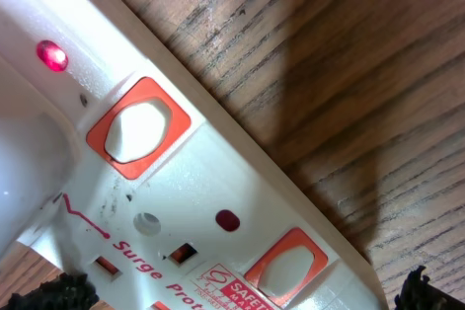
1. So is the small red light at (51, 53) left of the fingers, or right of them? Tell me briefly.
Left, no doubt.
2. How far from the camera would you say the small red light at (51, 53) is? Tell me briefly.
Roughly 68 mm from the viewpoint.
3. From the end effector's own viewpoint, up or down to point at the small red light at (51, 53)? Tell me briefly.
Up in the wrist-cam view.
